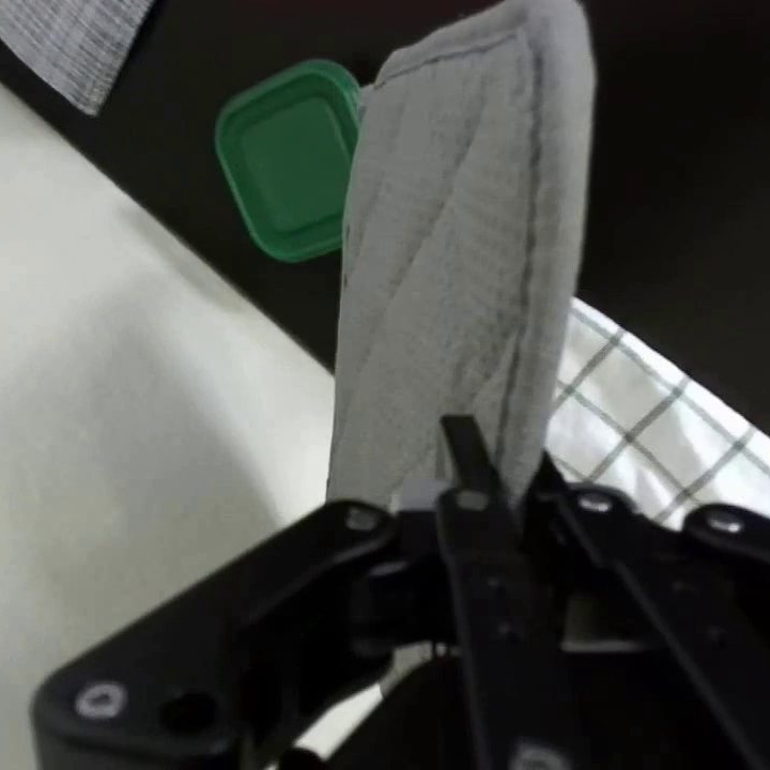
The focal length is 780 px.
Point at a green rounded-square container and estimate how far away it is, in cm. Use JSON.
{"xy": [289, 121], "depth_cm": 40.1}
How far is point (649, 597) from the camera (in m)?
0.096
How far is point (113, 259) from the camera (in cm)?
47.6
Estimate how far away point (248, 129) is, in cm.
41.1
